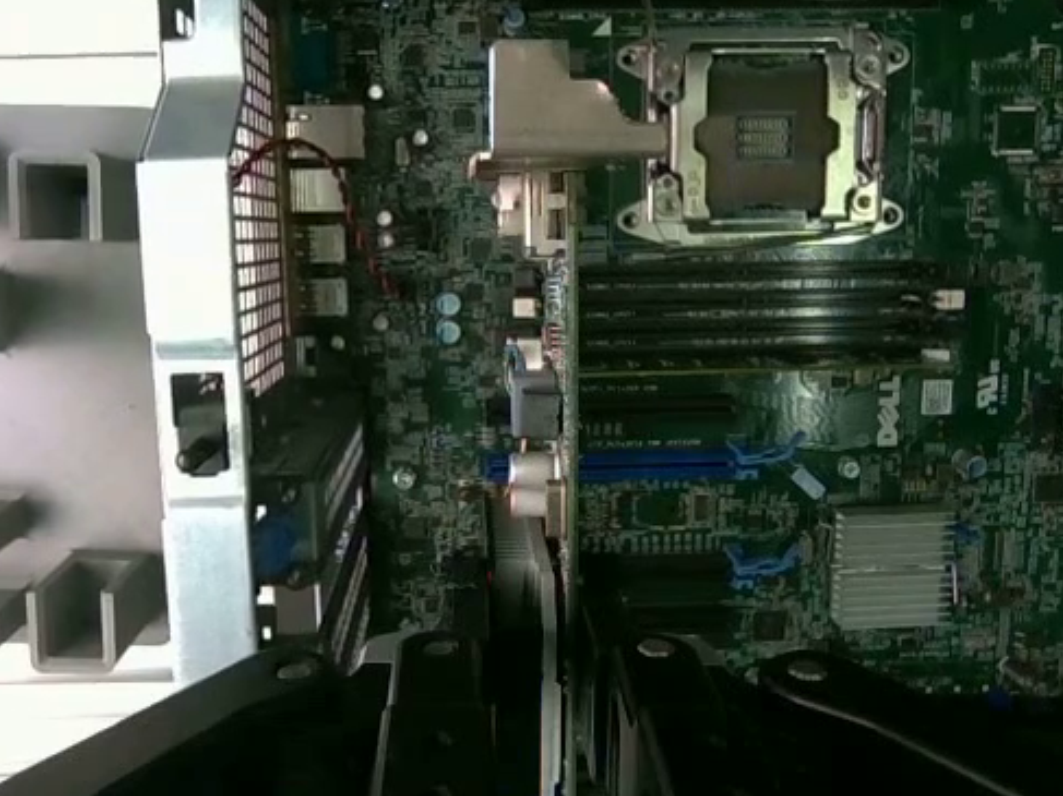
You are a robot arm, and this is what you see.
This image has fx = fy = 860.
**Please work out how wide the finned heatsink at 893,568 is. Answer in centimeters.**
4.4 centimeters

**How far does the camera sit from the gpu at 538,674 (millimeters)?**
133 millimeters

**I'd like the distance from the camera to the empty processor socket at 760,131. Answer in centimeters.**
29.9 centimeters

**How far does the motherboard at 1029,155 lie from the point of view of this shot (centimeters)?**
30.4 centimeters

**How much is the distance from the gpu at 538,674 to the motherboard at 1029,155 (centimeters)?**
27.9 centimeters

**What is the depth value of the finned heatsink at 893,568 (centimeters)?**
31.4 centimeters

